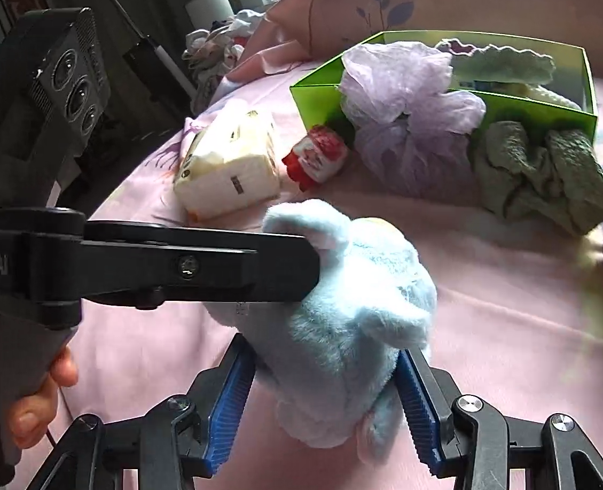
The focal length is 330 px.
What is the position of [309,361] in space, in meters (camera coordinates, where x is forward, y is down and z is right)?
(0.095, 0.035, 0.002)

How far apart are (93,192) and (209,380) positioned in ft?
7.097

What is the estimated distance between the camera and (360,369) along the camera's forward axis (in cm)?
9.5

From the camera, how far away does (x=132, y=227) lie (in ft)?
0.220

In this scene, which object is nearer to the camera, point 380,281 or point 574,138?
point 380,281

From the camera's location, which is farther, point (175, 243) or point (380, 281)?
point (380, 281)

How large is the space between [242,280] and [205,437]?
1.59 inches

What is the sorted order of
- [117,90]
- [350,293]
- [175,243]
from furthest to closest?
[117,90], [350,293], [175,243]

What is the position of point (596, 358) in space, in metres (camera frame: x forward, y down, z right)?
(0.109, 0.057, 0.149)

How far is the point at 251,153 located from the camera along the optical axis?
0.876 feet

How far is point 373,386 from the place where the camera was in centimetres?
9.7

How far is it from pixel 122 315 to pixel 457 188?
0.944 ft

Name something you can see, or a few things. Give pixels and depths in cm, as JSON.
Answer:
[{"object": "pink cloth-covered tabletop", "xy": [514, 371], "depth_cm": 12.7}, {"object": "pale blue plush toy", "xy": [354, 312], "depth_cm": 9.9}]

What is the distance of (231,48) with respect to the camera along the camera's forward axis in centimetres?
64.5

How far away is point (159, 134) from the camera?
2.009 metres

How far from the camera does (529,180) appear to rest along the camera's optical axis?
0.171 meters

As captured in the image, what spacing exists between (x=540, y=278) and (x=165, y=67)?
4.792 feet

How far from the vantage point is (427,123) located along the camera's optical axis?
0.192m
